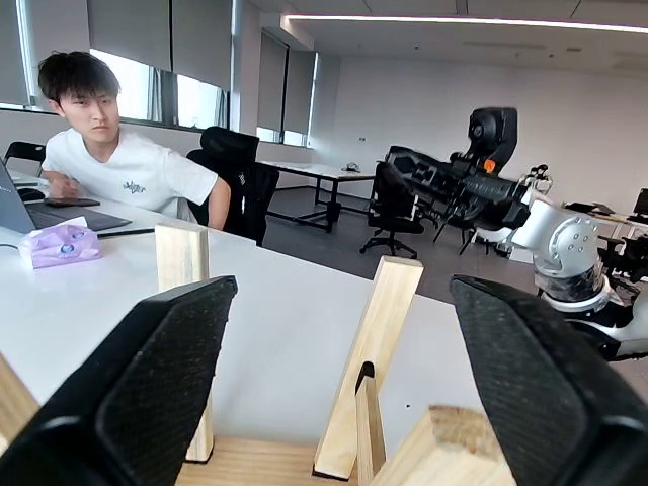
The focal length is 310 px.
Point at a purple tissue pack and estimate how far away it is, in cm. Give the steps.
Pixel: (66, 243)
Edges: (55, 226), (62, 264)
Size in the image = sqrt((62 - 55)^2 + (264 - 226)^2) = 39 px
Actual size: about 8.1 cm
Depth = focal length * actual size / size in the image = 310 * 8.1 / 39 = 64.4 cm
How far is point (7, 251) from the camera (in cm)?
64.6
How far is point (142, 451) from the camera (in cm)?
5.3
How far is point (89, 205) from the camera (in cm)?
100.5
